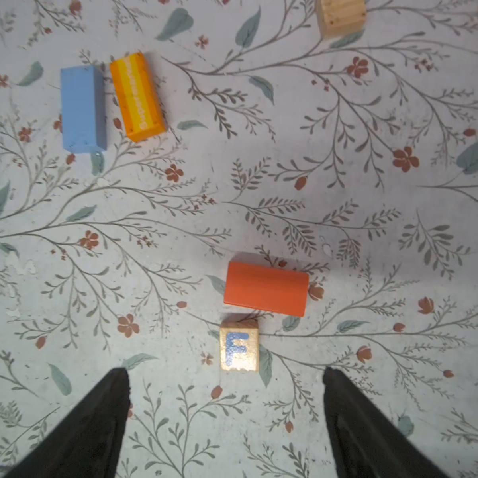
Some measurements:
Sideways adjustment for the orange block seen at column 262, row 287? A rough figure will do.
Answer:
Roughly 3 cm right.
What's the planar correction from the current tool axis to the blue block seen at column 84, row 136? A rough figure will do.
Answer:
Move 11 cm left and 6 cm up.
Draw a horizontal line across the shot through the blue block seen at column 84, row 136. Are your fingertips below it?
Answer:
Yes.
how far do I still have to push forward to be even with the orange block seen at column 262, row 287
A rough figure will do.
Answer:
Looks like 10 cm.
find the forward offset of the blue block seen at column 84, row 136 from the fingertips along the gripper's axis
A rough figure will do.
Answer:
That'd be 16 cm.
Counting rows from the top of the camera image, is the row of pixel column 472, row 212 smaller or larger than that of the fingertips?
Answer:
The row number is smaller for pixel column 472, row 212.
